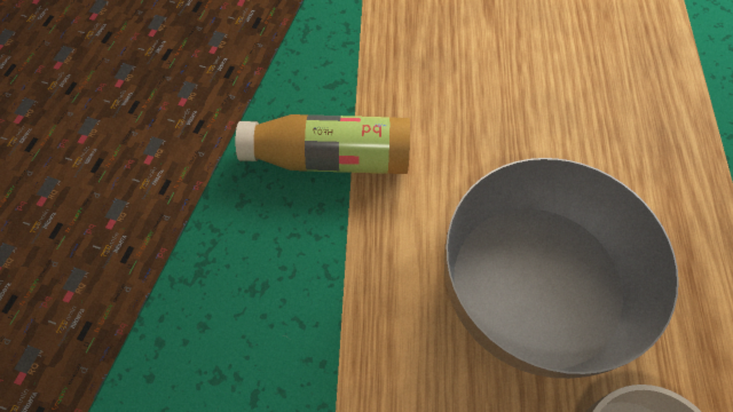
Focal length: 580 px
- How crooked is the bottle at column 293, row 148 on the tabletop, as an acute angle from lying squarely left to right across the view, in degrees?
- about 2°
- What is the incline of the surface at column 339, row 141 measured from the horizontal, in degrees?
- about 27°
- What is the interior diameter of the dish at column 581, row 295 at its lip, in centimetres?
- about 14.2cm
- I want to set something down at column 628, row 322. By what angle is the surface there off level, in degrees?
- about 67°
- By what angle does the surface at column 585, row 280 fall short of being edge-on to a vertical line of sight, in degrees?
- about 90°
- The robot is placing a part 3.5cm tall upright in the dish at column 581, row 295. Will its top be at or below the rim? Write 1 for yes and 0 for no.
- 1
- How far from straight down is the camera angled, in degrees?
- about 26°
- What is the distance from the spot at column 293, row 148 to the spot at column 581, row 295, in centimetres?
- about 23.0cm
